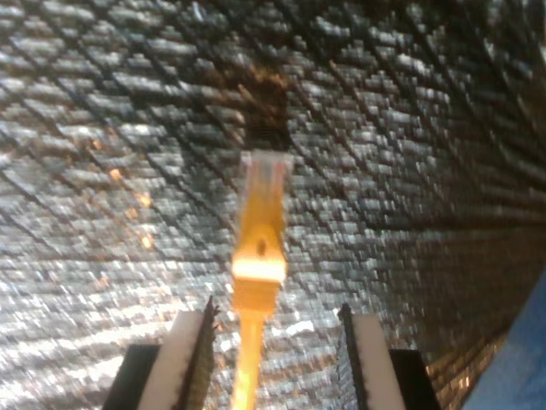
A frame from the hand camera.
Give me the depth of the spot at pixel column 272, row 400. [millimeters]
Its depth is about 186 mm.
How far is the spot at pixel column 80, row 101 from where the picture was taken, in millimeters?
It's about 118 mm away.
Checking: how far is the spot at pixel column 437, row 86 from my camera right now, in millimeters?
I'd say 123 mm.
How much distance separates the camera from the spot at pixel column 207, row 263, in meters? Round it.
Estimated at 0.15 m.
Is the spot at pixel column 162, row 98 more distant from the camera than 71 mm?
Yes
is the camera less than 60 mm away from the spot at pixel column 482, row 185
No
